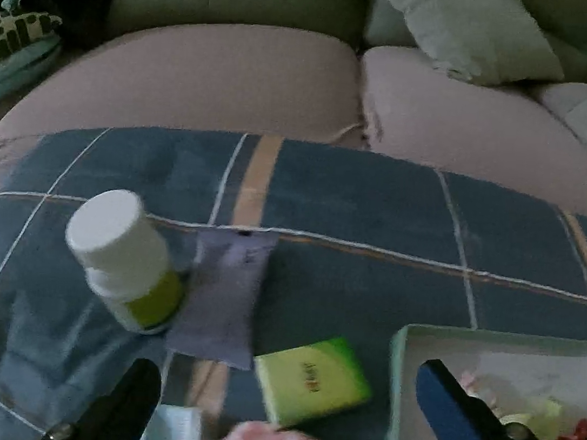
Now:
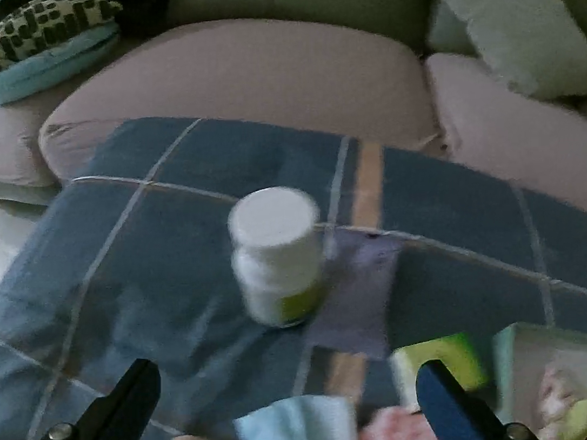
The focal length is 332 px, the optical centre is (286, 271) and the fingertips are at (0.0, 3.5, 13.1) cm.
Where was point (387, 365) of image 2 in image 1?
[252, 374]
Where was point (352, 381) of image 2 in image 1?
[213, 391]
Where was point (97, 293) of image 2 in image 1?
out of view
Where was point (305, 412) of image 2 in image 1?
[154, 423]
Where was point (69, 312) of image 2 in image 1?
out of view
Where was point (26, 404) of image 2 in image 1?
out of view
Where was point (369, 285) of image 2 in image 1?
[233, 287]
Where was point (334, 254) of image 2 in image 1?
[201, 255]
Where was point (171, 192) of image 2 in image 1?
[66, 203]
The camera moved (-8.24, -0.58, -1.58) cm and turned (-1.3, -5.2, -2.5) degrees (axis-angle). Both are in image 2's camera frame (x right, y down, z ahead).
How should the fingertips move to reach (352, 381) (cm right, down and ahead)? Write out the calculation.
Same point in image 1: (213, 391)
Lens distortion: too large to triangulate
Depth ≈ 23.4 cm
Right of the camera ≈ 4.9 cm
Down from the camera ≈ 8.2 cm
From the fingertips = (right, down, depth) − fingertips = (4.9, 8.2, 23.4) − (0.0, 3.5, 13.1) = (4.9, 4.7, 10.3) cm
Between the fingers? no
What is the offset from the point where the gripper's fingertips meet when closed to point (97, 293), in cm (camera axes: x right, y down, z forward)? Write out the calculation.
Same point in image 1: out of view, so can't triangulate
Depth ≈ 25.9 cm
Right of the camera ≈ -16.7 cm
Down from the camera ≈ 1.9 cm
From the fingertips = (right, down, depth) − fingertips = (-16.7, 1.9, 25.9) − (0.0, 3.5, 13.1) = (-16.7, -1.6, 12.8) cm
Between the fingers? no
